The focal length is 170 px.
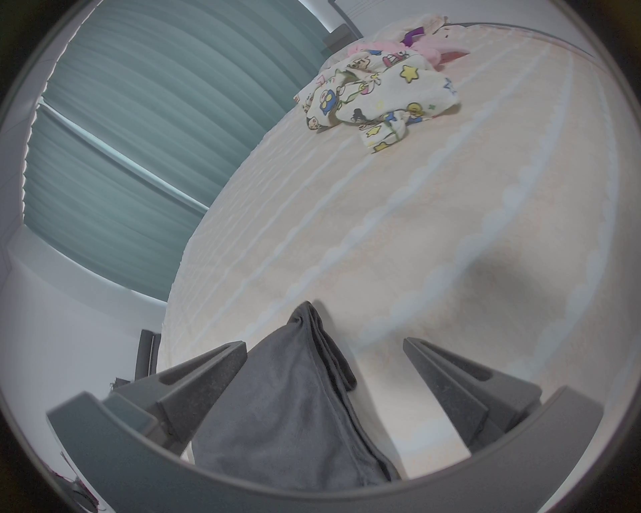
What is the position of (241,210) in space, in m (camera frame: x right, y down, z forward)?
(-0.213, -0.128, 0.439)

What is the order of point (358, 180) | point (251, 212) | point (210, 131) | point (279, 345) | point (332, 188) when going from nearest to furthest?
1. point (279, 345)
2. point (358, 180)
3. point (332, 188)
4. point (251, 212)
5. point (210, 131)

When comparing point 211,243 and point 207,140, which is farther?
point 207,140

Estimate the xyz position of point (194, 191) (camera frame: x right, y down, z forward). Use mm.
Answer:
(-1069, -563, 1225)

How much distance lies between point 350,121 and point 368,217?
207mm

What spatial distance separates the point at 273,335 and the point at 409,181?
0.185 m

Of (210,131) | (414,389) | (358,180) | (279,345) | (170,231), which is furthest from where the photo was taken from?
(170,231)

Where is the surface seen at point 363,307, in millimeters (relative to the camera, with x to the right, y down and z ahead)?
(33, 38, 126)

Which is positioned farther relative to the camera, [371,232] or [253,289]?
[253,289]

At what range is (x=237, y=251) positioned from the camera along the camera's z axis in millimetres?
330

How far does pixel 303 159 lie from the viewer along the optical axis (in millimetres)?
315

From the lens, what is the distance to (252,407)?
0.119 m

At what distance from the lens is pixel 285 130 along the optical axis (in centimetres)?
58.8

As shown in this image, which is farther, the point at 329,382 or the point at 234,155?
the point at 234,155

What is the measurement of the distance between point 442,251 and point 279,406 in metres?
0.168

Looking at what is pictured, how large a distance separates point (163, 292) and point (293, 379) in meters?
2.564

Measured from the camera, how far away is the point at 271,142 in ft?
2.065

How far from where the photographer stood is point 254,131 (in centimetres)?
111.4

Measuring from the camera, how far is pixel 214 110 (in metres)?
0.895

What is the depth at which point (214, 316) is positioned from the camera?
0.945 ft

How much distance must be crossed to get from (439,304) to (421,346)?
1.47 inches

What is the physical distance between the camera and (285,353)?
0.427 feet

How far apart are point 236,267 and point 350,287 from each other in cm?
24.4
